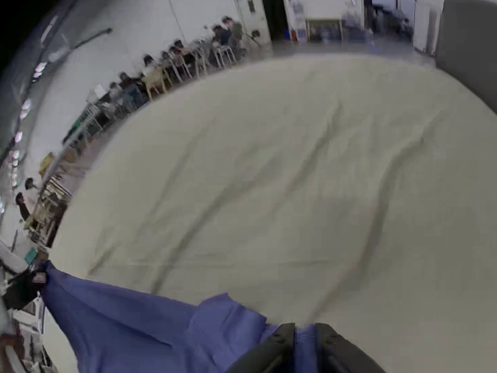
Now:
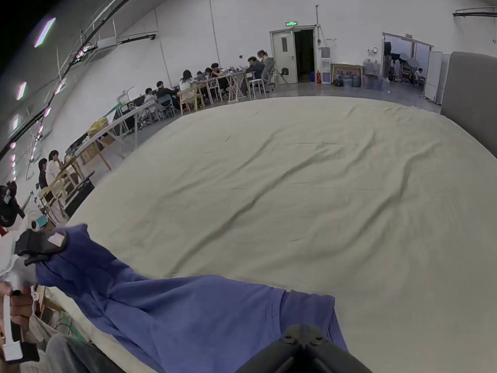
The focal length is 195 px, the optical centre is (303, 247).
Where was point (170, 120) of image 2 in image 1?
[140, 108]
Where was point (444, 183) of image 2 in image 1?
[449, 207]
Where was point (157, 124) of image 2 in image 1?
[128, 116]
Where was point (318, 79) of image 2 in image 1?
[293, 36]
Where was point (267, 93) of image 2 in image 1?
[238, 60]
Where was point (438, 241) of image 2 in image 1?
[411, 358]
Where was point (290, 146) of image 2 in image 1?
[208, 164]
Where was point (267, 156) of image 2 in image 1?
[178, 191]
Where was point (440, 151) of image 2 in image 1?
[442, 132]
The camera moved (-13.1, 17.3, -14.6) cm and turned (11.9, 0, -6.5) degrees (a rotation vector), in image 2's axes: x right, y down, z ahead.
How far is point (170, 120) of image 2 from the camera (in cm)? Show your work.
In image 1: (140, 108)
Lens distortion: too large to triangulate
Depth ≈ 407.2 cm
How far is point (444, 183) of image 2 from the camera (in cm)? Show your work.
In image 1: (449, 207)
Lens distortion: too large to triangulate
Depth ≈ 38.3 cm
